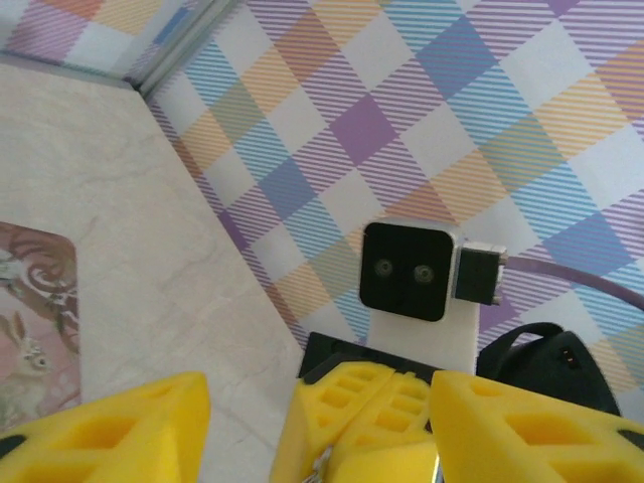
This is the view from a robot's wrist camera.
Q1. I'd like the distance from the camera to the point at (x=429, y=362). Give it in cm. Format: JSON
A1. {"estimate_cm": 17.9}

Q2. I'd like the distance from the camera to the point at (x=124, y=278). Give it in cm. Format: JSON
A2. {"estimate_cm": 49.1}

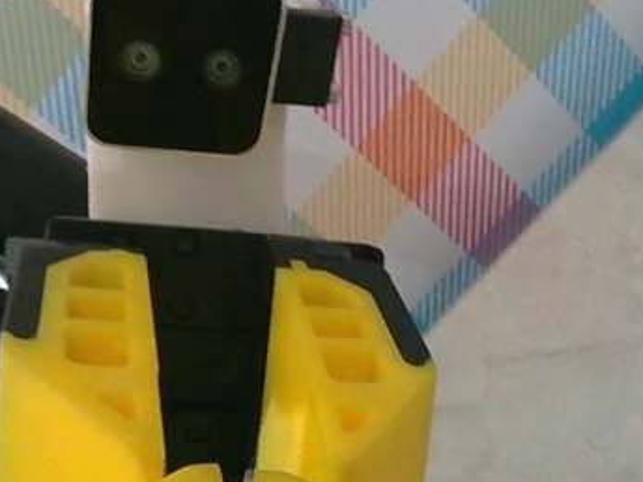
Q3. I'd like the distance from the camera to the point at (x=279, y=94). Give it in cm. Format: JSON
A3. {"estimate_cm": 17.2}

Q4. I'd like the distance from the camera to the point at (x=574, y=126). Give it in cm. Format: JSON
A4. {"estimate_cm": 79.7}

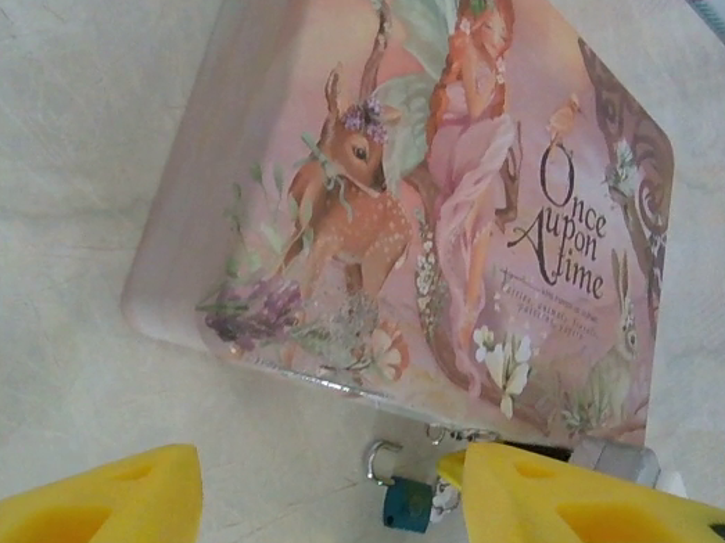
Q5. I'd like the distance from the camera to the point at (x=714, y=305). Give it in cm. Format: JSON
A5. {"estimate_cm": 58.6}

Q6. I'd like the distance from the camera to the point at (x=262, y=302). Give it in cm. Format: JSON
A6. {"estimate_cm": 13.6}

